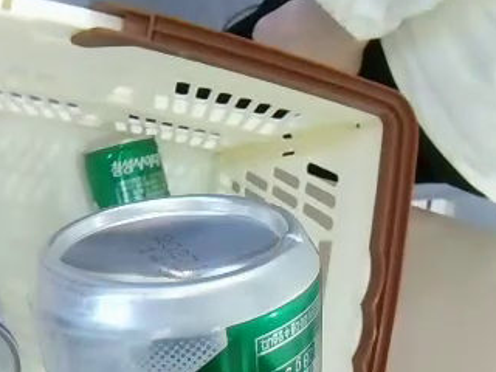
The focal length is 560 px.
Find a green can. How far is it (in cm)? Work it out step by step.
Location: (124, 171)
Endpoints: (87, 180), (161, 164)
Size in pixels = √((161 − 87)² + (180 − 164)²) = 76 px
Actual size ≈ 5.0 cm
Distance from the camera = focal length × actual size / size in pixels = 560 × 5.0 / 76 = 36.8 cm
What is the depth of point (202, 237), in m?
0.103
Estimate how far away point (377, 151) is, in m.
0.251
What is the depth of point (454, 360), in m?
0.545
